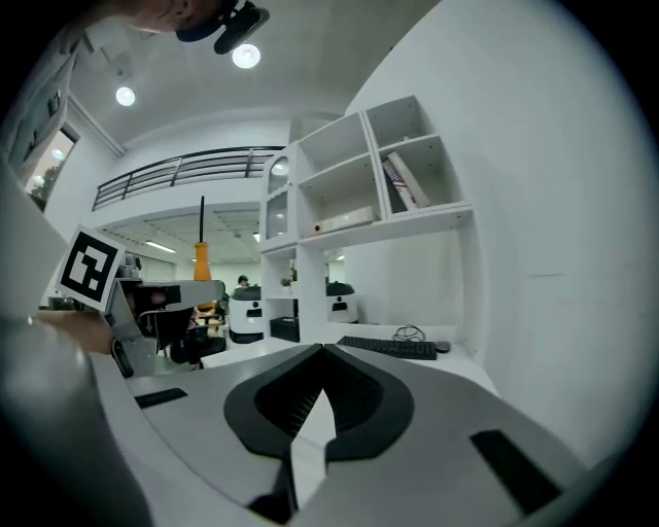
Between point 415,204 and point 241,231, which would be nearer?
point 415,204

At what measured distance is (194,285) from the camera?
14.9 cm

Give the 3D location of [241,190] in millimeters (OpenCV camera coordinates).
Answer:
(-1371, -1283, 2214)

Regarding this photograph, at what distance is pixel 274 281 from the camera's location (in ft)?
2.946

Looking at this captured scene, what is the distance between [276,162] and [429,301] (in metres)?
1.311

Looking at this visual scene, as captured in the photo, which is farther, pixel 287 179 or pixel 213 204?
pixel 213 204

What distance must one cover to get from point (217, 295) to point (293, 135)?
4550mm

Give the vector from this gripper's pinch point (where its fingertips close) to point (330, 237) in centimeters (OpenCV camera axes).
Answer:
(2.7, -19.2, 56.0)

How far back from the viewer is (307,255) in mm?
775

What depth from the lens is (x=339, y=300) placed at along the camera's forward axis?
151.6cm

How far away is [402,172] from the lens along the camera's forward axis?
0.503 metres

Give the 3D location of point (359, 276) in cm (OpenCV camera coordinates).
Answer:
(37.8, 7.9, 168.1)

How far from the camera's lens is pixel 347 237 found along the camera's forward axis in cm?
66.9

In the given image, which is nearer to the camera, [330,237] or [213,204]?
[330,237]

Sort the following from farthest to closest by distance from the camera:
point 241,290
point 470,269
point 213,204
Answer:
1. point 213,204
2. point 241,290
3. point 470,269

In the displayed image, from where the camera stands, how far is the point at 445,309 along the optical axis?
0.742m

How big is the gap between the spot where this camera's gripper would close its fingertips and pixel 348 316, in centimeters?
150.6

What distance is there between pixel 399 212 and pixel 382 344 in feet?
1.823

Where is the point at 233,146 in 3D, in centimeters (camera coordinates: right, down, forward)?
(-190.4, -253.9, 244.9)

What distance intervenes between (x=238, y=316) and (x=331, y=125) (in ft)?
5.110

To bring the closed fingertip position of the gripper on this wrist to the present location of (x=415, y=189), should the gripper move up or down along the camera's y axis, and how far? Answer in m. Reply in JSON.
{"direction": "up", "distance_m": 0.338}

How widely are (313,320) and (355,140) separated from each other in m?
1.072

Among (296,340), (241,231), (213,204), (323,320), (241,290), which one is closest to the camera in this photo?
(296,340)

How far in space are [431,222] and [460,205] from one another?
0.413ft

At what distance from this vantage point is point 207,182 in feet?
6.830

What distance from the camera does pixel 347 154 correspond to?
88.6 cm

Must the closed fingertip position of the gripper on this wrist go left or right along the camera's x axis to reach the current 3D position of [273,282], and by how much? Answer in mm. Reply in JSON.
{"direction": "left", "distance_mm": 301}
